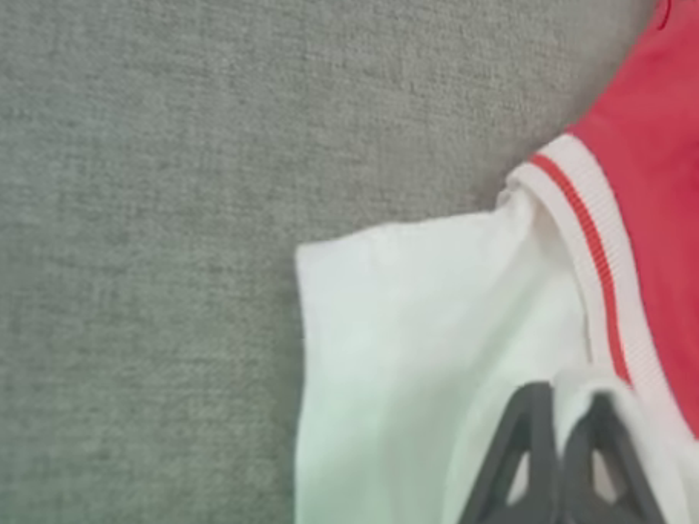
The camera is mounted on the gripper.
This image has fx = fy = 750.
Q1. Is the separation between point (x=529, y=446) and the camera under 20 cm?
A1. Yes.

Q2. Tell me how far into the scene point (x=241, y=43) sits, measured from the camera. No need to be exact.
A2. 15 cm.

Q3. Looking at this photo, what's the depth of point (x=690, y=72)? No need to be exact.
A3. 17 cm.

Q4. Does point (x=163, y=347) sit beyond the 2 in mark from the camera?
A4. Yes.

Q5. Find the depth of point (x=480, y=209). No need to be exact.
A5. 15 cm.

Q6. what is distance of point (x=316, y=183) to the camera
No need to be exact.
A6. 14 cm.

